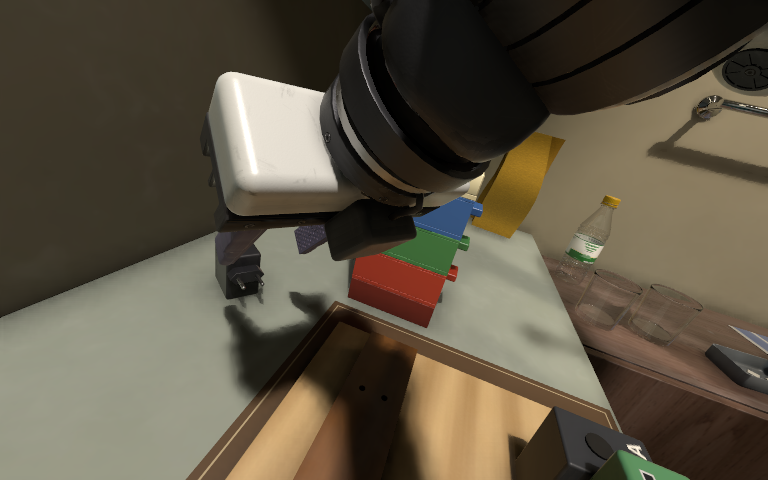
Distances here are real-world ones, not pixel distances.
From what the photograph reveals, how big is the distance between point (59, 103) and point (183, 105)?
0.380 ft

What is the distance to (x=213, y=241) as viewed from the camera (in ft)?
1.45

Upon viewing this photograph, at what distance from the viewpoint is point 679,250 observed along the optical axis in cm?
78.6

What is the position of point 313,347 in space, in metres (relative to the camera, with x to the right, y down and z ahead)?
(-0.072, 0.110, 0.310)

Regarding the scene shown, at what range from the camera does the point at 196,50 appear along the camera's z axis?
0.34m

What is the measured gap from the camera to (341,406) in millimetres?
223

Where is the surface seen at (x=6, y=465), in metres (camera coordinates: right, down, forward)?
(-0.221, 0.132, 0.177)

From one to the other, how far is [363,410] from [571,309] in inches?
22.15

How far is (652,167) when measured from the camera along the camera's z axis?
743 millimetres

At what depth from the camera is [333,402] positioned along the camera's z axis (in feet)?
0.81

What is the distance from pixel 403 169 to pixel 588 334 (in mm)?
610

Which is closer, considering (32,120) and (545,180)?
(32,120)

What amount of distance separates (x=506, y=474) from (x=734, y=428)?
0.53 meters

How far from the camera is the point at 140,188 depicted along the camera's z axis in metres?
0.34

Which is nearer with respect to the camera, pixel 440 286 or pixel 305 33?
pixel 440 286

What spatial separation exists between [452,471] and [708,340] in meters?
0.76

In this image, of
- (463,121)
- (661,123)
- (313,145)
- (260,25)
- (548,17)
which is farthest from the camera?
(661,123)

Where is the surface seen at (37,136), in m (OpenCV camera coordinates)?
(-0.278, -0.083, 0.243)

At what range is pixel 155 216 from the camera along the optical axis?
0.36 meters

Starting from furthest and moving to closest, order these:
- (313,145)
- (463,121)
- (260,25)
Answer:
(260,25) > (313,145) > (463,121)

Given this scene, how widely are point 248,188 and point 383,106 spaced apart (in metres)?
0.05

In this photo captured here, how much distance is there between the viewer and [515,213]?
28.61 inches
